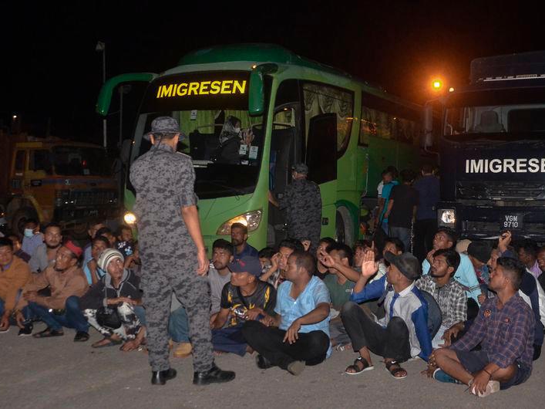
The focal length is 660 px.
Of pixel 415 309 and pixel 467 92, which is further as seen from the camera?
pixel 467 92

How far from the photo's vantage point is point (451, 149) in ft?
33.2

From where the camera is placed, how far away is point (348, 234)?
1174 cm

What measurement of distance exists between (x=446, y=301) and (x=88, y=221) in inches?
484

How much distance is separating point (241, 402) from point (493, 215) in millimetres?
5883

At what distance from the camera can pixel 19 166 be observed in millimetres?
16310

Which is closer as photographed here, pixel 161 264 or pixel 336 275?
pixel 161 264

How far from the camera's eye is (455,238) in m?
7.81

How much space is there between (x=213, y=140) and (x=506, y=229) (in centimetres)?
447

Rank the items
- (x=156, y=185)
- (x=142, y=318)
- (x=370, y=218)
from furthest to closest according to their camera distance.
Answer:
(x=370, y=218) → (x=142, y=318) → (x=156, y=185)

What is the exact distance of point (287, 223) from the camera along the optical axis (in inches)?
366

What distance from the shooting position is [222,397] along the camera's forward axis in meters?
5.28

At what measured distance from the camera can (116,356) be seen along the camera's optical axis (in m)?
6.50

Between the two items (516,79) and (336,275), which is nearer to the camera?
(336,275)

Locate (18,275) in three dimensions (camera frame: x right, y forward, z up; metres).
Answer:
(-2.91, 7.63, -0.81)

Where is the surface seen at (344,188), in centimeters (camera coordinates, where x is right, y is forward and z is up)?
(126, 1161, 28)

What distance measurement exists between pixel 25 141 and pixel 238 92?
9025 millimetres

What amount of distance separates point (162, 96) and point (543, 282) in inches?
231

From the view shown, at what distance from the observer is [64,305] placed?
23.8 ft

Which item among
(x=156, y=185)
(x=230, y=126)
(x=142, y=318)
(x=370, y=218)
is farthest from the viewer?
(x=370, y=218)

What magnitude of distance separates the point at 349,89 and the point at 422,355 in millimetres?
7475

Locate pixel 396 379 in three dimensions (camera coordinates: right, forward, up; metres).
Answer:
(1.07, 5.72, -1.51)

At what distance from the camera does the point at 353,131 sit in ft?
40.9
